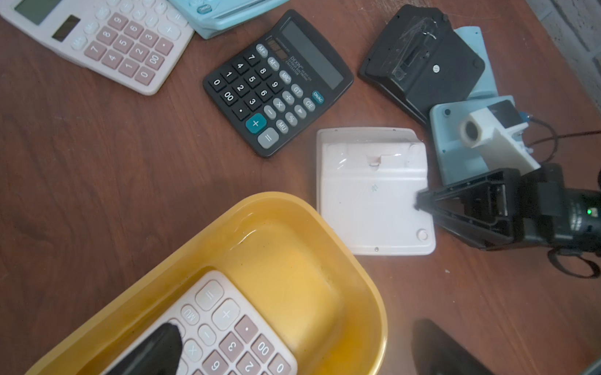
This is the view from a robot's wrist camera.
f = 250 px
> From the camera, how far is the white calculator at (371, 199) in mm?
262 mm
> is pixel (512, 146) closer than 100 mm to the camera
No
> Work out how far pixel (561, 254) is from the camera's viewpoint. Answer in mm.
223 mm
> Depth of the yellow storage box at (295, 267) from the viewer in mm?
252 mm
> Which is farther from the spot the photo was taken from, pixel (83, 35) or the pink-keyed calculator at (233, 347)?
Pixel (83, 35)
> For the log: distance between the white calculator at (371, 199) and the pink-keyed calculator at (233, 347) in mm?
182 mm
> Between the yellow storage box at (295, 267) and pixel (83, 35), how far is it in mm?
315 mm
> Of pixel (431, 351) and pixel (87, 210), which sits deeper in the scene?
Pixel (87, 210)
